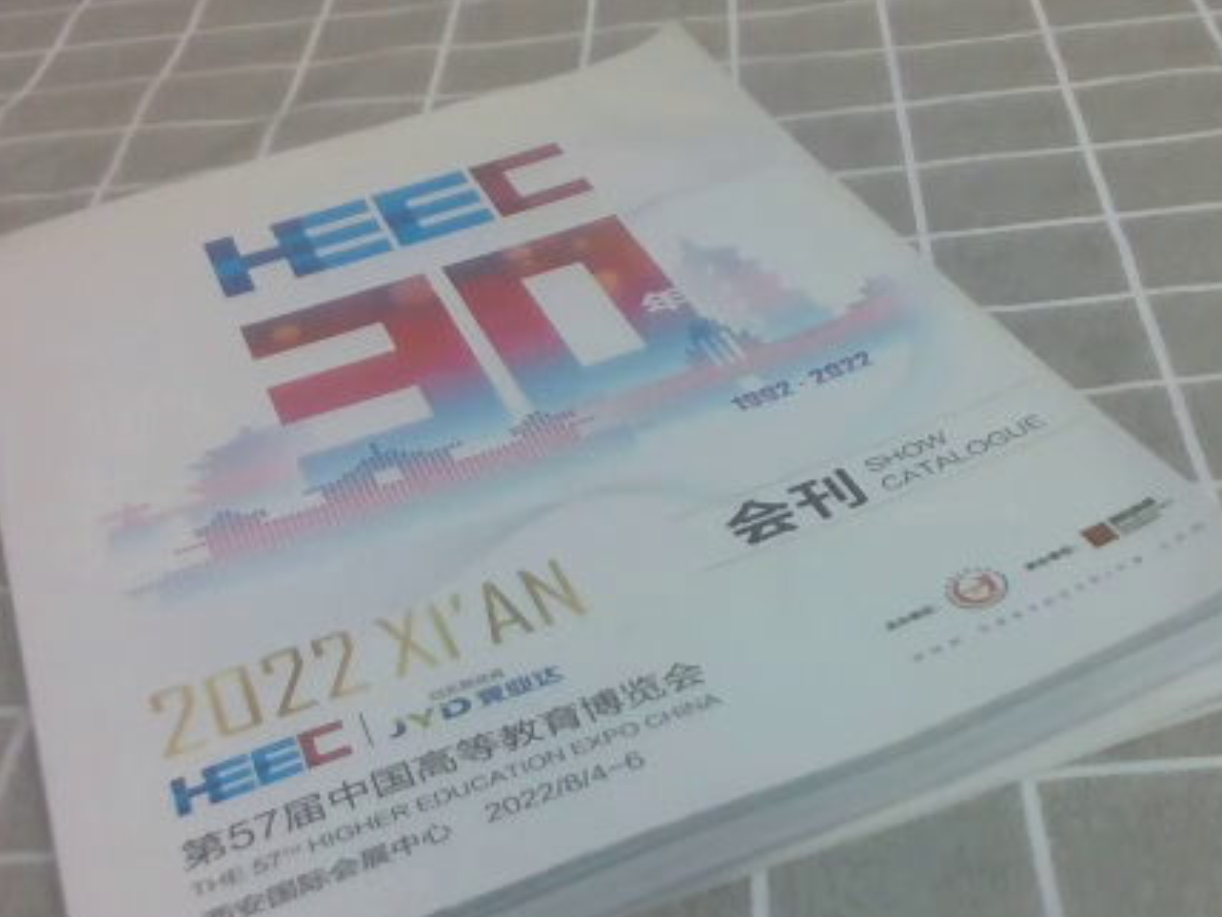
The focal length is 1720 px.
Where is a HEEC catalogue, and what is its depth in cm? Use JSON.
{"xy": [558, 527], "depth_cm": 35.0}
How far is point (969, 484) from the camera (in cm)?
34.1
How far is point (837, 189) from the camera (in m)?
0.433
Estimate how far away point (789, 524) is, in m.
0.340
